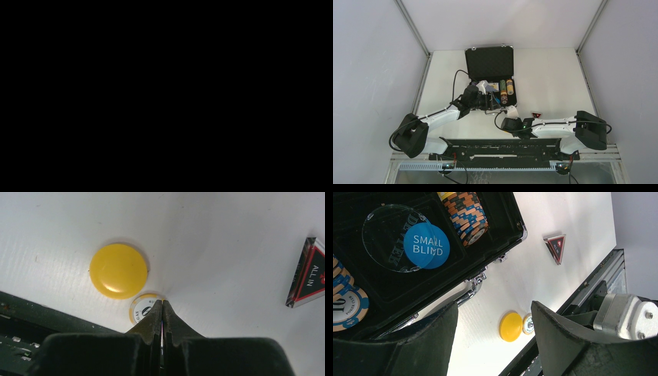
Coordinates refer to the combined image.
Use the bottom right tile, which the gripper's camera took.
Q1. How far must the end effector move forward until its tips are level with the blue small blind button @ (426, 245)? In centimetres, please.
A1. approx. 6.2 centimetres

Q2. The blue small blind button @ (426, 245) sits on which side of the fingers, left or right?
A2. left

